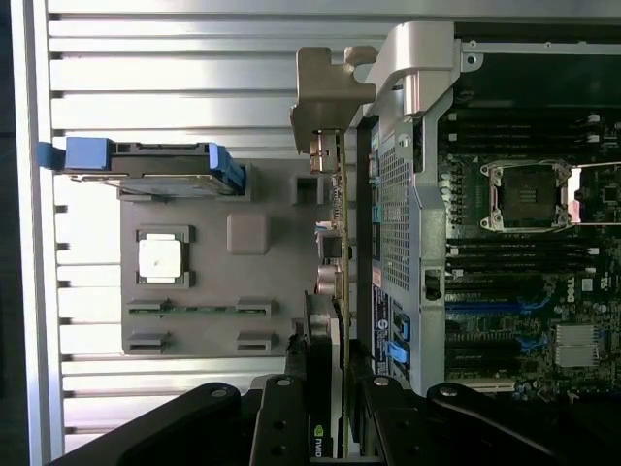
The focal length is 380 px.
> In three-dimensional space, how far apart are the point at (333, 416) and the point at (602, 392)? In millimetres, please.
429 millimetres
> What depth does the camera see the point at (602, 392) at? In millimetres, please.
411 millimetres
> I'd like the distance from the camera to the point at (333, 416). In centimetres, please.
13.4 centimetres
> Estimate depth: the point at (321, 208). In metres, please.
0.408 metres
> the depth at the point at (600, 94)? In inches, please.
13.7 inches
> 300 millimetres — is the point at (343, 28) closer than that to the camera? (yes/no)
no
